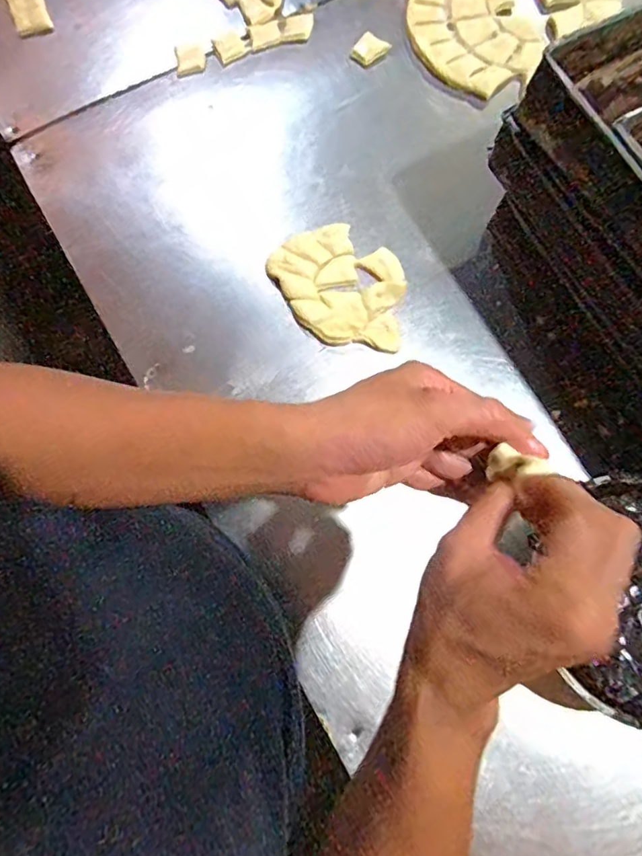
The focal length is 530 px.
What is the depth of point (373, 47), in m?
0.714
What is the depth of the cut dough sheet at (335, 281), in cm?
61.4
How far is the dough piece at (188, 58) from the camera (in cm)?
72.4
